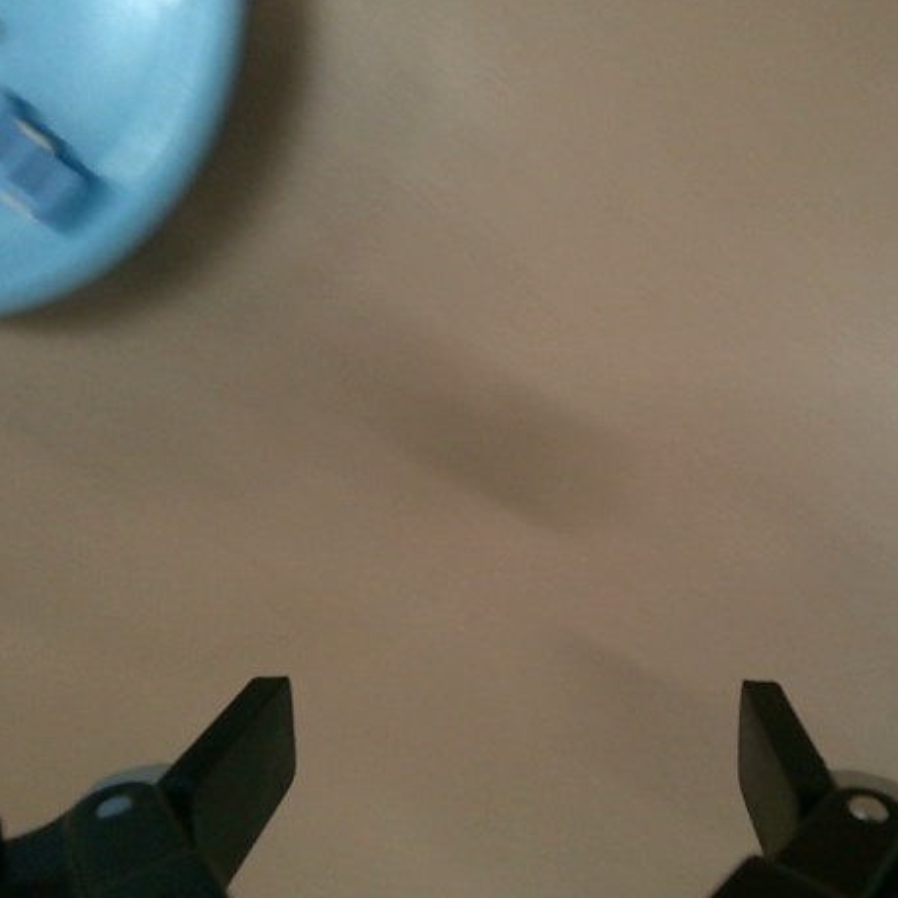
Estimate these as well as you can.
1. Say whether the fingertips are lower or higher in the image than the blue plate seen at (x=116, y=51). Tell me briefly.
The fingertips are lower in the image.
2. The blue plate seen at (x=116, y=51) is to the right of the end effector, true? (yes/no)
No
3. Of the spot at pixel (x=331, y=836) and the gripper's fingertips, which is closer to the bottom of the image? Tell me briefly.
The spot at pixel (x=331, y=836) is nearer the bottom of the image than the gripper's fingertips.
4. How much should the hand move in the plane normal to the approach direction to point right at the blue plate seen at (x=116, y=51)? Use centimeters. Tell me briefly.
You'd move 12.1 cm to the left and 16.9 cm up.
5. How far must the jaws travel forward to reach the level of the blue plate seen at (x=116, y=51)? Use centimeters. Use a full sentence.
The gripper's remaining advance to be level with the blue plate seen at (x=116, y=51) is 7.1 cm.
